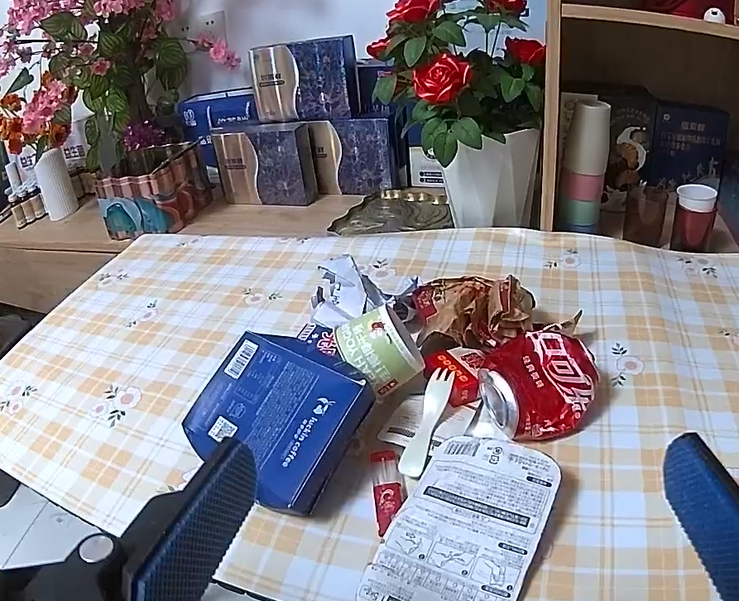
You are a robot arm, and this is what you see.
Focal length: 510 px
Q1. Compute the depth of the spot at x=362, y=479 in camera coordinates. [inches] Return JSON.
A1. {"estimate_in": 16.4}

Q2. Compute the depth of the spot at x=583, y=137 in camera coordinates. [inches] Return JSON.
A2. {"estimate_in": 25.8}

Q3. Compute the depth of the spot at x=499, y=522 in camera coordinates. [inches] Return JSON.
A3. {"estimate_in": 13.2}

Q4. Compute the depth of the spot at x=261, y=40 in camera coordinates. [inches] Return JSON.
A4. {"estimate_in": 42.5}

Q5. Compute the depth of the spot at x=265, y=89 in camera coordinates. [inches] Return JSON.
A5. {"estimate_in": 37.5}

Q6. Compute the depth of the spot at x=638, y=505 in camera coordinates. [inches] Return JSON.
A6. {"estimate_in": 13.5}

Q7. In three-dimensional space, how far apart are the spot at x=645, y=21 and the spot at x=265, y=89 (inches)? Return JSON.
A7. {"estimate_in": 28.2}

